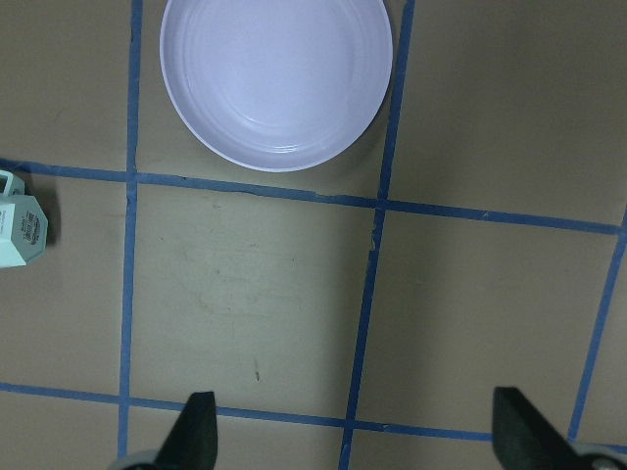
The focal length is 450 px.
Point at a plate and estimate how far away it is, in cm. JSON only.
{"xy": [277, 82], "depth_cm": 41.6}
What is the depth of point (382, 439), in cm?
49.3
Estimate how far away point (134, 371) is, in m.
0.48
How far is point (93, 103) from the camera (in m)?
0.43
